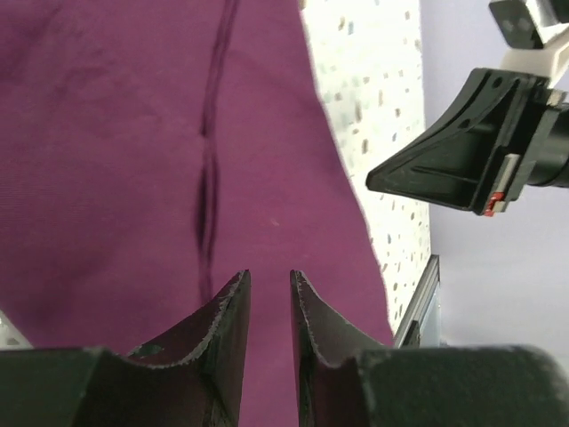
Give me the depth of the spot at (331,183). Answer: 29.3 cm
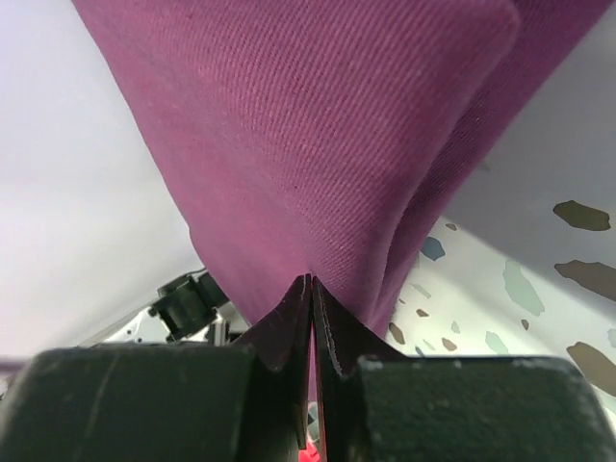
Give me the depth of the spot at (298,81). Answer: 8.4 cm
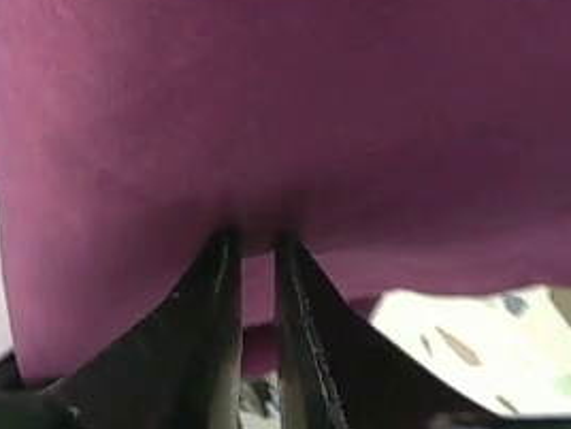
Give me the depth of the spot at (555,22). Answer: 12.7 cm
